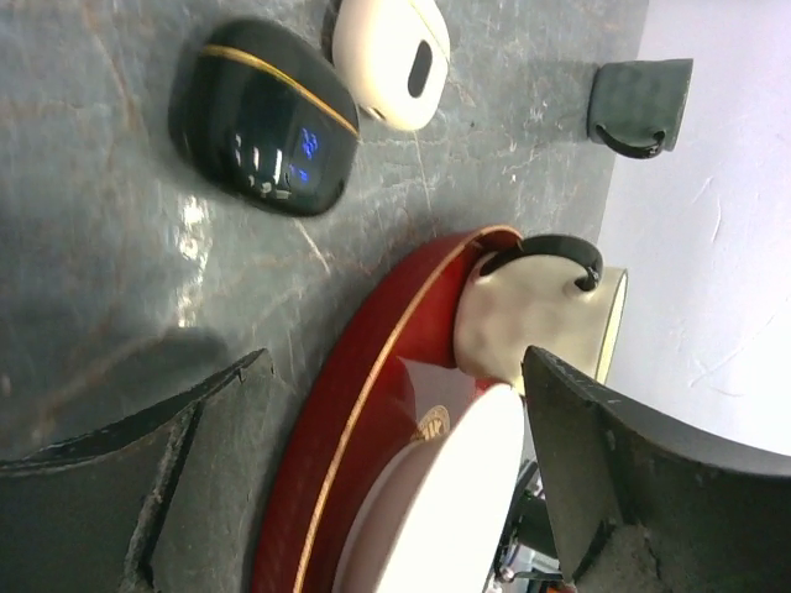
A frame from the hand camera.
Give me the fingertip distance to the round red tray located at <361, 395>. [centimetres] Just the number.
Answer:
2.9
how far from the black charging case located at <267, 124> are the gripper tips right now
[centimetres] Just the number.
Answer:
7.6
